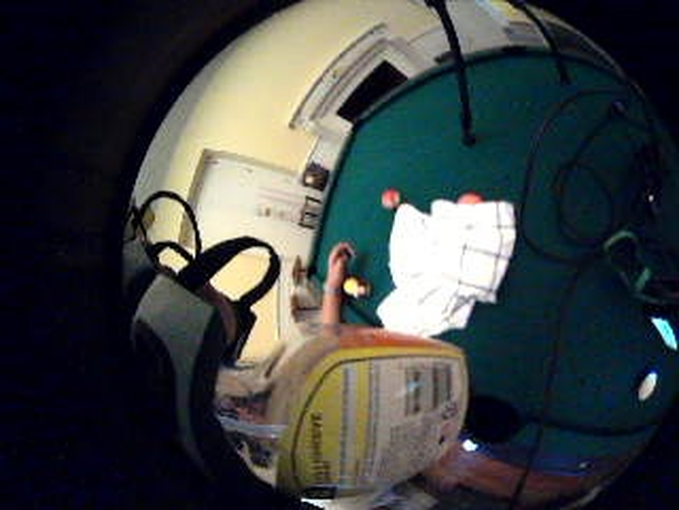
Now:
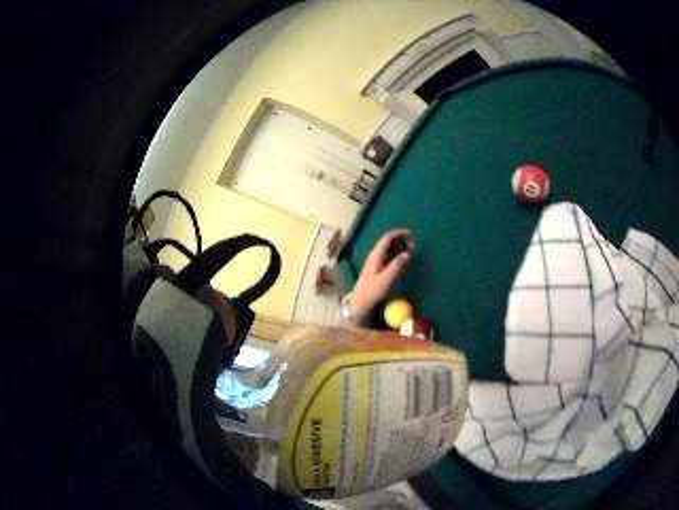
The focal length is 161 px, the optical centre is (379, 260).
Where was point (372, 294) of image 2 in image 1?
[328, 277]
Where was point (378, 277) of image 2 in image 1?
[328, 268]
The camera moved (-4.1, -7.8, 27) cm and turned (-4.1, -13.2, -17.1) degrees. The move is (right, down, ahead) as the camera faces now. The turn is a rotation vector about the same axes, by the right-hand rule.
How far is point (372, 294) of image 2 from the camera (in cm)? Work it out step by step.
Match in image 1: (328, 277)
Lens distortion: small
Corrected for the turn = (328, 277) rotated by (4.1, 13.2, 17.1) degrees = (365, 255)
Shift in y = 255 - 294 = -39 px
Pixels from centre = 255 - 260 = -5 px
Depth = (focal length × move down - pixels from centre × move ahead) / shift = (161 × (-7.8) - (-5) × 27) / (-39) = (-1255.8 - (-135)) / (-39) = -1120.8 / (-39) = 28.7 cm
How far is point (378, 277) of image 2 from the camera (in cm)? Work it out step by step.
Match in image 1: (328, 268)
Lens distortion: small
Corrected for the turn = (328, 268) rotated by (4.1, 13.2, 17.1) degrees = (368, 247)
Shift in y = 247 - 277 = -30 px
Pixels from centre = 247 - 260 = -13 px
Depth = (focal length × move down - pixels from centre × move ahead) / shift = (161 × (-7.8) - (-13) × 27) / (-30) = (-1255.8 - (-351)) / (-30) = -904.8 / (-30) = 30.2 cm
